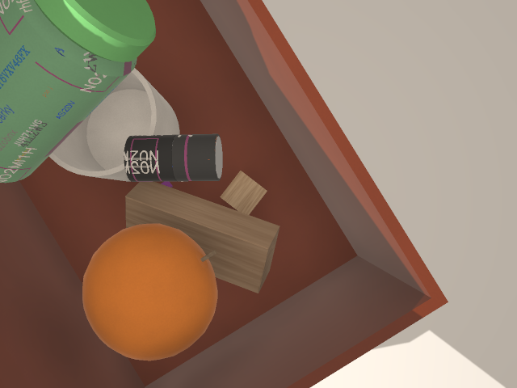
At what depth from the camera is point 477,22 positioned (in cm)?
39.5

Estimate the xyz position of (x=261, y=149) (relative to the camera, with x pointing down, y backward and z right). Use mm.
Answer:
(-34, -391, 2)

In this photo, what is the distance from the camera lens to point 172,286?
0.928ft

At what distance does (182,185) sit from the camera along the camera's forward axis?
391 millimetres

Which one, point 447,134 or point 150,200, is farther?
point 447,134

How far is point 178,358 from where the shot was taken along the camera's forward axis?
15.34 inches

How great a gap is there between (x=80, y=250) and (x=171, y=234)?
120 mm

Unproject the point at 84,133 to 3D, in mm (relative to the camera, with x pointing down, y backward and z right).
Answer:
(-45, -382, -130)

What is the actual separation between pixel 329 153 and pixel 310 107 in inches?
1.26

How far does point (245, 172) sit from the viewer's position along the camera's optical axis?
15.39 inches

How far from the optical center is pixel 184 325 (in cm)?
28.8

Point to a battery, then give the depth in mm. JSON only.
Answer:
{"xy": [174, 158], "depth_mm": 274}

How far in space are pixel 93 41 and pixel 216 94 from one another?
185mm

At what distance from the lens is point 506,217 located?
393 mm

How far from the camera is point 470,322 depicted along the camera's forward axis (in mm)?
393

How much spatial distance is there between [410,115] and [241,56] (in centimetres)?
13.9

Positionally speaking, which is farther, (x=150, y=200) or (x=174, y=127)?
(x=174, y=127)

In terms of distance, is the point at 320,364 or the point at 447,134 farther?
the point at 447,134
